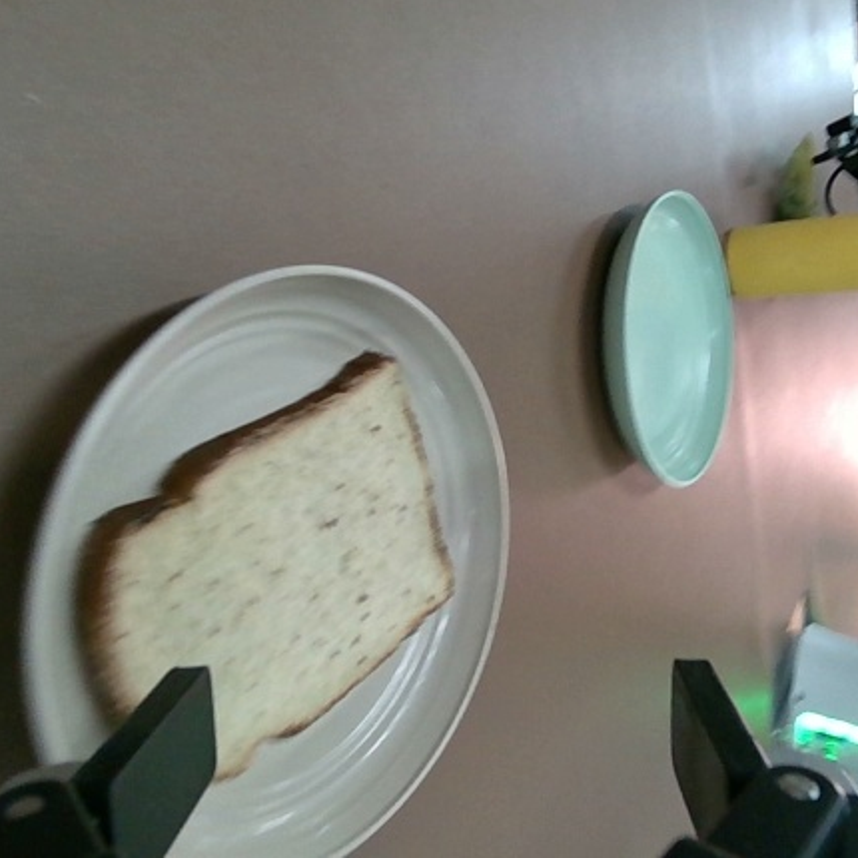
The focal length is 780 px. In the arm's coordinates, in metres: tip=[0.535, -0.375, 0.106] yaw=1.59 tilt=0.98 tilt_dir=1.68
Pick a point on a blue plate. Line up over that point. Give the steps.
Blue plate: pixel (665, 318)
Where the gripper would land: (175, 607)
Error right in the image ≈ 0.406 m
Error up in the image ≈ 0.103 m
Image right, in the arm's axes = (cos(yaw), sin(yaw)) = (cos(1.59), sin(1.59)) = (-0.019, 1.000)
Image up, in the arm's axes = (-sin(yaw), cos(yaw)) = (-1.000, -0.019)
Move = error right · image right + error up · image up = 0.406 · (-0.019, 1.000) + 0.103 · (-1.000, -0.019) = (-0.111, 0.404) m
New position = tip + move = (0.535, -0.375) + (-0.111, 0.404) = (0.424, 0.029) m
Distance to move = √((-0.111)² + 0.404²) = 0.419 m
Lined up before moving (within 0.02 m)? 0.419 ≥ 0.02, so no
